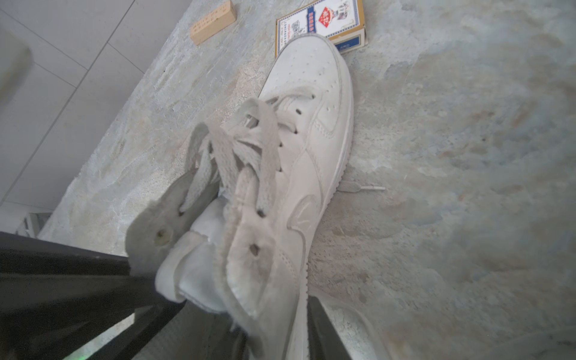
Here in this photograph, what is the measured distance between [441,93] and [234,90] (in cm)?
22.2

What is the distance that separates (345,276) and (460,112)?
13.8 cm

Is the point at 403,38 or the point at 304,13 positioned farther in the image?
the point at 304,13

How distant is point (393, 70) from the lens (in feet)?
0.575

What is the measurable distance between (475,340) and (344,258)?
0.079 metres

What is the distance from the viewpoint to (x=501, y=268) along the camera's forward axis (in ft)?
0.383

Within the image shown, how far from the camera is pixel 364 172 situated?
0.163 meters

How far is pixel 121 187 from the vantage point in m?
0.318

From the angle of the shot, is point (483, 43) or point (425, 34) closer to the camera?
point (483, 43)

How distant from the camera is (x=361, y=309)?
14.1 centimetres

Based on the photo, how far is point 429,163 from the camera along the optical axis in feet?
0.479

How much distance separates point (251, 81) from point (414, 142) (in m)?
0.193

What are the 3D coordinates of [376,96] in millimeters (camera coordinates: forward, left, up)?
(176, -85, 76)

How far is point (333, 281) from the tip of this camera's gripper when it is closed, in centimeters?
7.3

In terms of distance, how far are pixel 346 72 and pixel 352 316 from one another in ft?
0.582

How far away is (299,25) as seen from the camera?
21.0 cm

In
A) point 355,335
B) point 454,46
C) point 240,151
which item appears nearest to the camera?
point 240,151

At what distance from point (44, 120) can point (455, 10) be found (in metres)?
0.609

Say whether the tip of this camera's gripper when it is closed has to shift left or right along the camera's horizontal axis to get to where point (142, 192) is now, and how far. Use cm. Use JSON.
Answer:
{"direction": "left", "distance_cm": 19.6}

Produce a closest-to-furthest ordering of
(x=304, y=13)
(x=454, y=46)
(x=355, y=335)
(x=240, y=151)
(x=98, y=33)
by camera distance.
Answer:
1. (x=240, y=151)
2. (x=355, y=335)
3. (x=454, y=46)
4. (x=304, y=13)
5. (x=98, y=33)

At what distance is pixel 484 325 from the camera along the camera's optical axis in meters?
0.114

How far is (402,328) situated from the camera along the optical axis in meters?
0.129

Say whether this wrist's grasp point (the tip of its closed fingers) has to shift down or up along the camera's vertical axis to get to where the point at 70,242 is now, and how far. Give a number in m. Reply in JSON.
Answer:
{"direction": "down", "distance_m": 0.028}

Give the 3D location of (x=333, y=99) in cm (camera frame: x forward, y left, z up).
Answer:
(15.6, -4.2, 6.6)

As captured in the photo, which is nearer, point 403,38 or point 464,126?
point 464,126

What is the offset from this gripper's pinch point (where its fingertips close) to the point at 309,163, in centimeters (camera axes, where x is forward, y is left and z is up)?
(3.5, -1.9, 6.7)

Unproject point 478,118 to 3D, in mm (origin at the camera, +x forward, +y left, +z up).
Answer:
(140, -139, 47)
